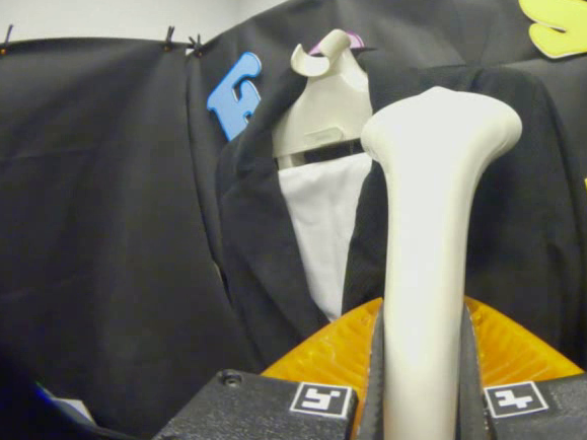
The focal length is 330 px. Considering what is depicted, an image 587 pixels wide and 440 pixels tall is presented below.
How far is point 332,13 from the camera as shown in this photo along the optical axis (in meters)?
0.736

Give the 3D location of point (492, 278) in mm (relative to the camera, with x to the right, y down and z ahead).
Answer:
(147, 58, 216)

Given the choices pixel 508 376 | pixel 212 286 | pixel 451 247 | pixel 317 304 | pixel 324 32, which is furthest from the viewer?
pixel 212 286

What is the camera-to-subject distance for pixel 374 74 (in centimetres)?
26.7

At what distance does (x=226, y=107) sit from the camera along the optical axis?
3.109 ft

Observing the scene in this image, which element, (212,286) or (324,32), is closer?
(324,32)

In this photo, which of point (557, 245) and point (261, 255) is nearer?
point (557, 245)

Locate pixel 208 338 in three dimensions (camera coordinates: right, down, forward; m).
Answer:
(-0.314, 0.431, 0.968)

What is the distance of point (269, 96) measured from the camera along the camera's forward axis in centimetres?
35.1

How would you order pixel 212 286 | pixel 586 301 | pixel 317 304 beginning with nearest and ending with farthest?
pixel 586 301 → pixel 317 304 → pixel 212 286

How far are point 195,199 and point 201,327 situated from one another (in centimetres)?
45.3

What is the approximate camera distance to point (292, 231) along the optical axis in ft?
1.112

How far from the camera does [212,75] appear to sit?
3.211 ft

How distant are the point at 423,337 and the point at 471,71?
0.248 metres

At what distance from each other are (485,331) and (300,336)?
0.272 m

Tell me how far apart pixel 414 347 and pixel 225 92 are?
1.006 m

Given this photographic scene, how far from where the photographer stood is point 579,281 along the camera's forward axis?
0.180 meters

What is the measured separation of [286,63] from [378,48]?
0.279 metres

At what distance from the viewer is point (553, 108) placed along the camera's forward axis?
0.186m

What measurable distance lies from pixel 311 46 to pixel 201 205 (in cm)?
62.7

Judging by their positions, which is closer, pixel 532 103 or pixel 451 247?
pixel 451 247

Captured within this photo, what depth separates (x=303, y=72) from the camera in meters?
0.318

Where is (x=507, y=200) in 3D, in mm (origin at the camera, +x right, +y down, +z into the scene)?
(157, -14, 205)
